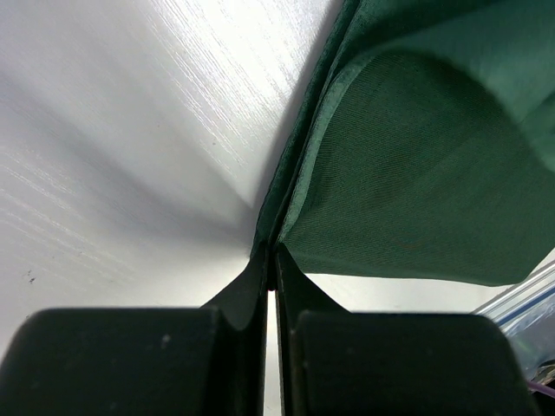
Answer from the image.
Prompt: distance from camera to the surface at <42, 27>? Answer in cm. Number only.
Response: 8.1

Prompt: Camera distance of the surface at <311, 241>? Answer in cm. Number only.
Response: 15.8

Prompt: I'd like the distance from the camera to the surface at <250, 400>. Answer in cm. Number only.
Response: 6.5

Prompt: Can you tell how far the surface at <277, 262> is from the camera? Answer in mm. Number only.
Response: 119

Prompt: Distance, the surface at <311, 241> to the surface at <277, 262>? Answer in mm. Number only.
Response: 42

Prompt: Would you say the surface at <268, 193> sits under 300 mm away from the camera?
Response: Yes

